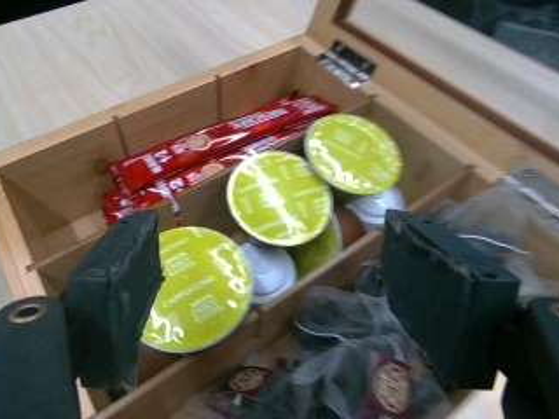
> Please work out how wide the metal hinge at 341,60 is. Measure in cm. Number only.
2.1
> What distance is the metal hinge at 341,60 from the camera at (cm)? Number only.
25.3
